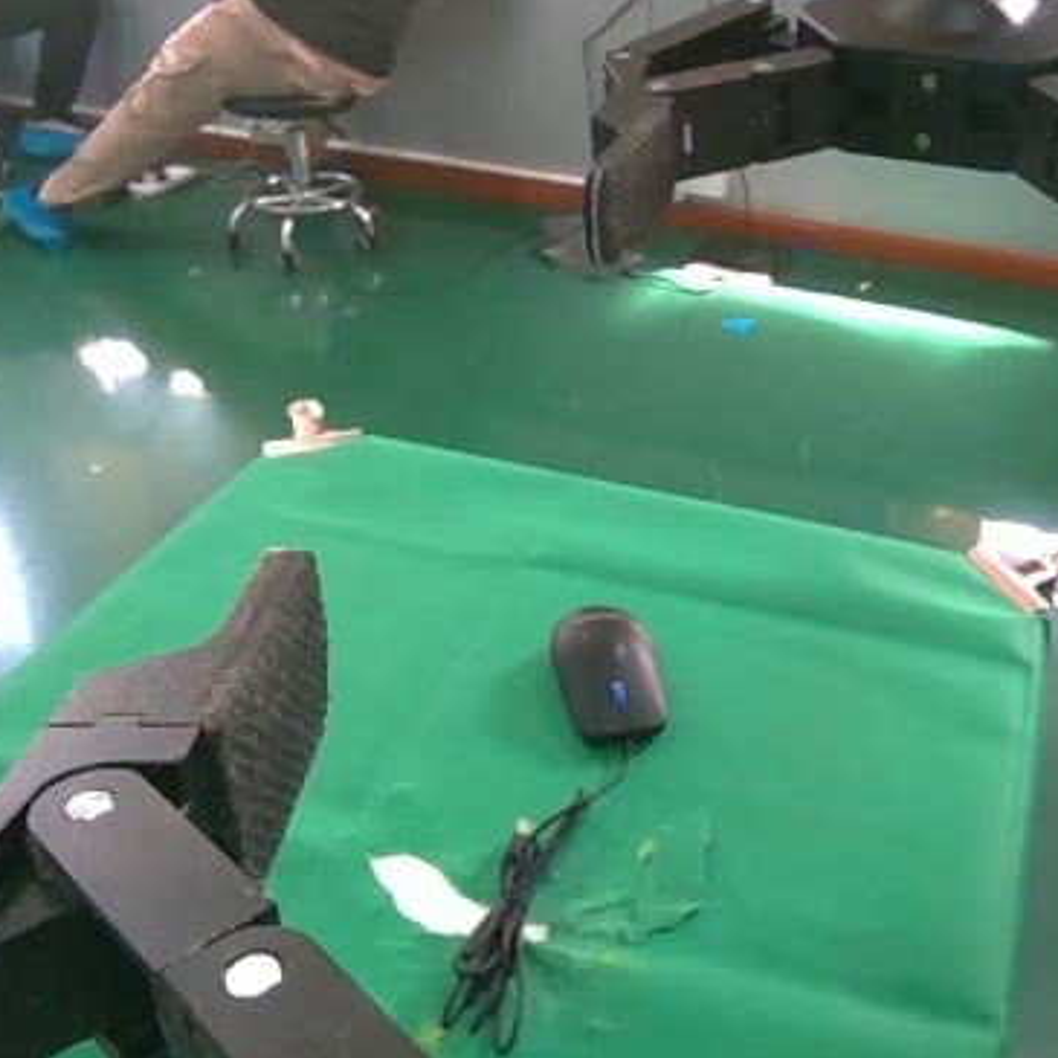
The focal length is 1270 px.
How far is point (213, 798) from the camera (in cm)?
12.0
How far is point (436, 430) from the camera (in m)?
2.476
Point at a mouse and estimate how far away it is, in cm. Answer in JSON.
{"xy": [604, 656], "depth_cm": 72.1}
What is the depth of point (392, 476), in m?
0.914
